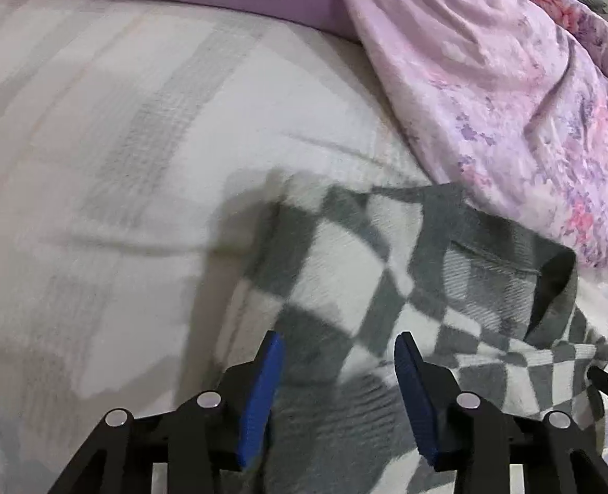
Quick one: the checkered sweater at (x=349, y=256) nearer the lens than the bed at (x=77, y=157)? Yep.
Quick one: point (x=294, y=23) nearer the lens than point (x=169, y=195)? Nope.
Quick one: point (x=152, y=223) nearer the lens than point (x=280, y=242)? Nope.
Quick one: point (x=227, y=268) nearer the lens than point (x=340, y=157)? Yep.
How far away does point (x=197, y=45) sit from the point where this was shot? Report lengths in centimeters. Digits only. 26.2
